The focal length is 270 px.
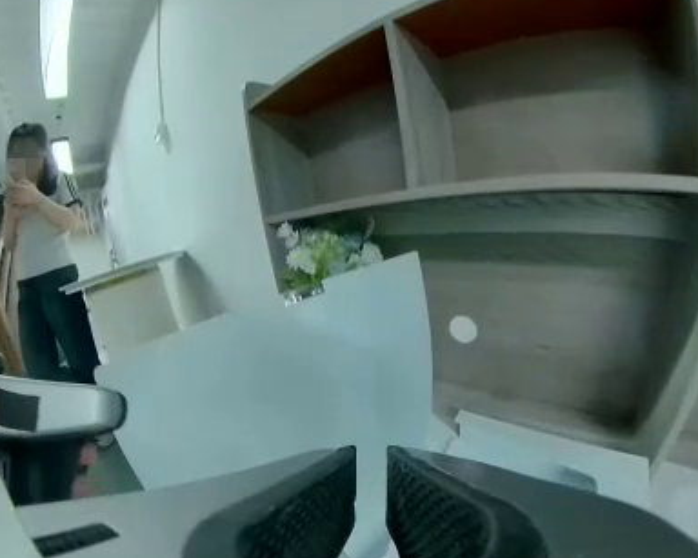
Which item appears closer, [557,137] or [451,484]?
[451,484]

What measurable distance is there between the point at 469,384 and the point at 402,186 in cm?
37.1

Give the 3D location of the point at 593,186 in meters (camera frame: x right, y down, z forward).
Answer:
(0.203, -0.086, 0.179)

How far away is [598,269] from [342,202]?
354 millimetres

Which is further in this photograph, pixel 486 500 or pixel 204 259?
pixel 204 259

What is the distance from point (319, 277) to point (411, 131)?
0.813 feet

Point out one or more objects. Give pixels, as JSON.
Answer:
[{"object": "person", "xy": [28, 229]}, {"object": "raised cover", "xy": [271, 386]}]

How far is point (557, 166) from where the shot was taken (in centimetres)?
28.6

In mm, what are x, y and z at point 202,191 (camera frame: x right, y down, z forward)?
(-565, -346, 1000)

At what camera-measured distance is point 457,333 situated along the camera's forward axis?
44.5 centimetres

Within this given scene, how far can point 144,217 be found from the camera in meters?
1.786

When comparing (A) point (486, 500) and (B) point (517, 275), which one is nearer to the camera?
(A) point (486, 500)

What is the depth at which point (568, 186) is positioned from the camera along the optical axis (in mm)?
194

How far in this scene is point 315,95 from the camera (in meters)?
0.443

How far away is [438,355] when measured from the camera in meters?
0.479

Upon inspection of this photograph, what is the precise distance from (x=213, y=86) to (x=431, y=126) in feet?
2.760

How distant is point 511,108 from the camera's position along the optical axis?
0.303m

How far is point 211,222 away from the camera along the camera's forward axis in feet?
3.305
